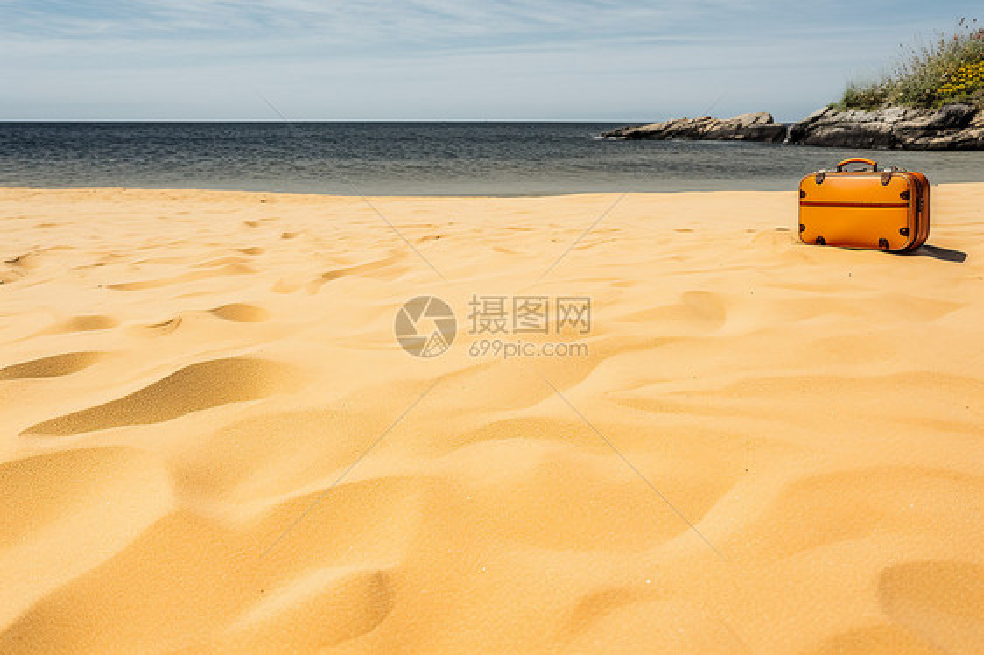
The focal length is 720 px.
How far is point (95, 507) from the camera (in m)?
1.32
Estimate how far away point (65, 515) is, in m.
1.30
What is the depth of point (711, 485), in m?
1.34
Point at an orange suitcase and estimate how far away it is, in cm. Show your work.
Position in the image: (865, 207)
Edge pixels: (801, 205), (928, 211)
Size in the image = sqrt((928 - 801)**2 + (211 - 205)**2) = 127 px
Real size ~ 48.0 cm
Distance from the camera = focal length * real size / size in the image = 720 * 48.0 / 127 = 272.1 cm
